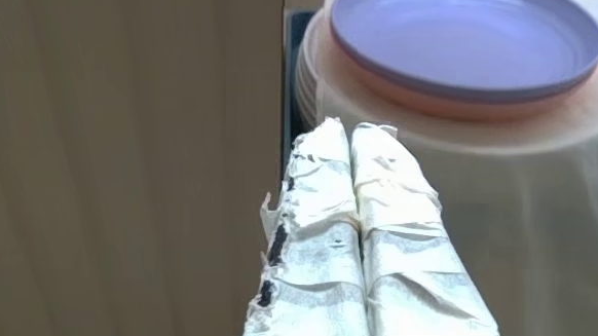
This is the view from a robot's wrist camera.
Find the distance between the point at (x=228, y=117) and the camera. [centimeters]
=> 35.7 centimeters.
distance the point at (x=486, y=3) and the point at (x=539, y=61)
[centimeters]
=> 8.8 centimeters.
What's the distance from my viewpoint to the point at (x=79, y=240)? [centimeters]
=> 42.0 centimeters.
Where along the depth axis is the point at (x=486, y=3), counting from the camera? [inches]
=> 21.9 inches.
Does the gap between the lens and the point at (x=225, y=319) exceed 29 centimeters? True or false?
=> True.
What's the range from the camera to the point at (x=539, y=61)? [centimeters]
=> 49.3 centimeters.
